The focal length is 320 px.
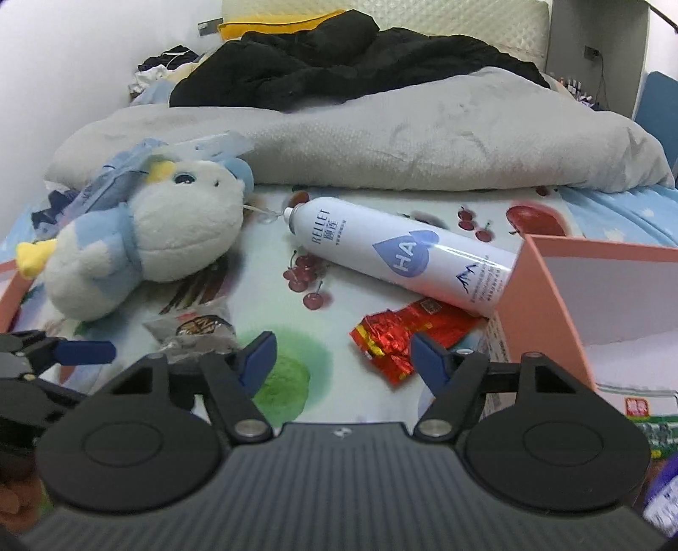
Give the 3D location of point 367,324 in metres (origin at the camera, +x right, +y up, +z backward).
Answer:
(0.017, -0.045, -0.224)

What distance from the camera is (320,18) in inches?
46.88

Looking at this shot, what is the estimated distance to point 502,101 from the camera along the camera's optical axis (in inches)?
18.28

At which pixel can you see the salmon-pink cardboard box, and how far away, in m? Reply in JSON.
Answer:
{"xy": [547, 293], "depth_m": 0.127}

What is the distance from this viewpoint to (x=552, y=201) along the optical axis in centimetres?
38.2

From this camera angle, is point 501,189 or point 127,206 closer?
point 127,206

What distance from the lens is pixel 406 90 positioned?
0.48 meters

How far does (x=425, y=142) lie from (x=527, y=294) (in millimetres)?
281

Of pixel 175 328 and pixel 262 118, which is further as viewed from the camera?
pixel 262 118

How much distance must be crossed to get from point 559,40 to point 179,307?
214.7 centimetres

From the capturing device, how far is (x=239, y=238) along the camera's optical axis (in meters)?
0.34

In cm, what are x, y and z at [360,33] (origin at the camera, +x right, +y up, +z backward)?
(3.7, 50.4, -55.8)

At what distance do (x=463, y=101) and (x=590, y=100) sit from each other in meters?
1.67

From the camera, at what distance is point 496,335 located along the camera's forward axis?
0.18 meters

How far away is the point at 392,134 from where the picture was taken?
376 millimetres

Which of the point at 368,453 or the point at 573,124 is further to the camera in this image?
the point at 573,124

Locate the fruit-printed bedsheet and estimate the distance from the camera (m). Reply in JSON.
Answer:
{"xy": [271, 276], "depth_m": 0.298}

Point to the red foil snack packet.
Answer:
(407, 335)

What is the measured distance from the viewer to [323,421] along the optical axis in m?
0.20

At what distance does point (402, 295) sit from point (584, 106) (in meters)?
0.61
